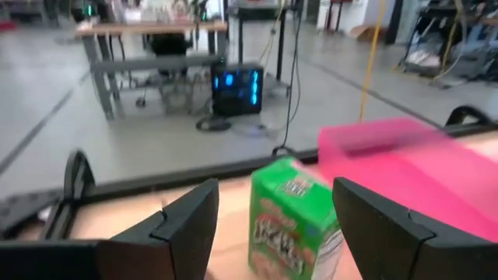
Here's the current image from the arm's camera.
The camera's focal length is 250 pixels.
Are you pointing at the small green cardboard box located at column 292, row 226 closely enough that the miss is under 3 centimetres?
No
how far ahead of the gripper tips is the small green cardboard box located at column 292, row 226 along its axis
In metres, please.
Approx. 0.056 metres
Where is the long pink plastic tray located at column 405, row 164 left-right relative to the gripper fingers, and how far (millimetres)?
Right 249 millimetres
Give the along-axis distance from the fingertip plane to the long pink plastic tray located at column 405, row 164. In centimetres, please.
Approx. 29.0 centimetres
